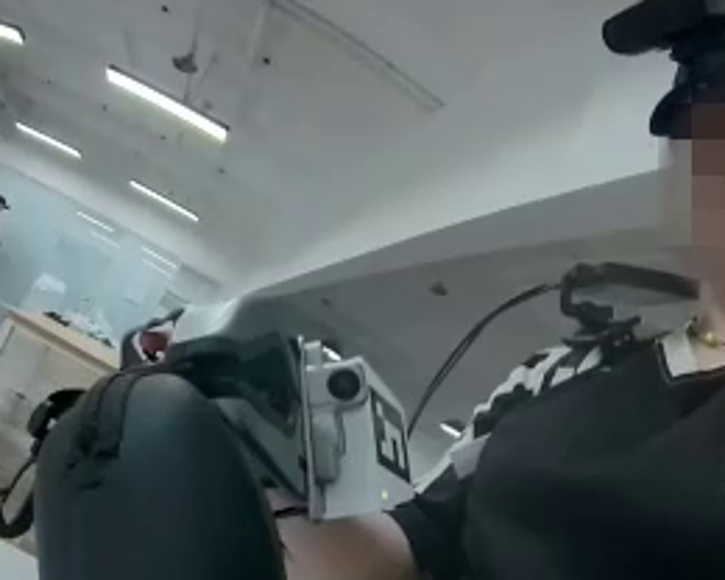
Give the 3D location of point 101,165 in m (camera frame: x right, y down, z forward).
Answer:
(-3.317, -1.897, 5.070)

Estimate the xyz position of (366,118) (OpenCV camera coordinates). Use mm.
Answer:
(92, -1445, 3774)

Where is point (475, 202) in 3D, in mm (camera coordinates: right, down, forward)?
(503, -389, 2038)

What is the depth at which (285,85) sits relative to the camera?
3808 millimetres

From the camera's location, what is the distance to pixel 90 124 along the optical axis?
5028 millimetres

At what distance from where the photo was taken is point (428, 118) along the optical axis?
3.435 meters

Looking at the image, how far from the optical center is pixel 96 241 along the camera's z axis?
15.803ft

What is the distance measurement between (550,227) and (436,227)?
56.9cm

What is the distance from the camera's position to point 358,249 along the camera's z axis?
9.677 ft

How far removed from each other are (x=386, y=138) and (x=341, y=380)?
12.748 ft

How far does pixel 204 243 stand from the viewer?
5512 mm

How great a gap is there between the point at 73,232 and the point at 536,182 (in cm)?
521.5

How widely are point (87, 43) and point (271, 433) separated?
5.423m

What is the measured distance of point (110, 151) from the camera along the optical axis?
5.131 meters

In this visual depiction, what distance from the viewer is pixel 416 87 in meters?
3.151

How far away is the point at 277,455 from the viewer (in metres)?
0.180
